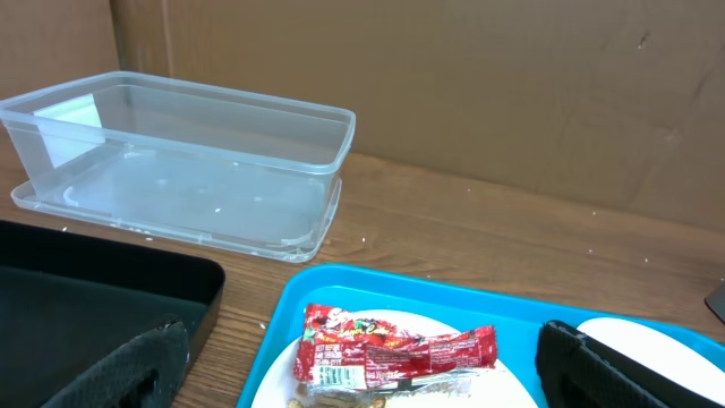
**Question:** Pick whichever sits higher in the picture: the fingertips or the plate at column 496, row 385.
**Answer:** The fingertips are higher in the picture.

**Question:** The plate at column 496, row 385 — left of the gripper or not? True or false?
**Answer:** False.

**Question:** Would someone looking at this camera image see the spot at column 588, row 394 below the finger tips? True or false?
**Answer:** True.

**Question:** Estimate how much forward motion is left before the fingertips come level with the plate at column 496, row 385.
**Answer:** About 10.5 centimetres along the axis.

